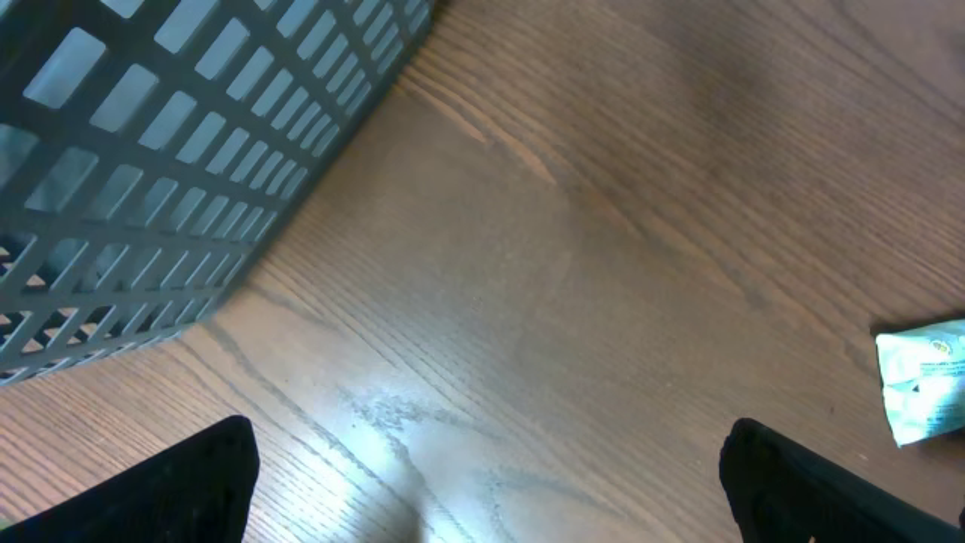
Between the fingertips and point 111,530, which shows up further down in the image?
In the image, point 111,530 appears further down.
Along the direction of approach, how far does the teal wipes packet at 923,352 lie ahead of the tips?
That'd be 8.7 in.
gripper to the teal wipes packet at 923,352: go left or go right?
Going by the photo, right.
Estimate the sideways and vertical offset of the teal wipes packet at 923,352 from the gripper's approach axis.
You'd move 12.6 in to the right and 5.3 in down.
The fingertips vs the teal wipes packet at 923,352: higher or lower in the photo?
In the photo, the fingertips appear lower than the teal wipes packet at 923,352.
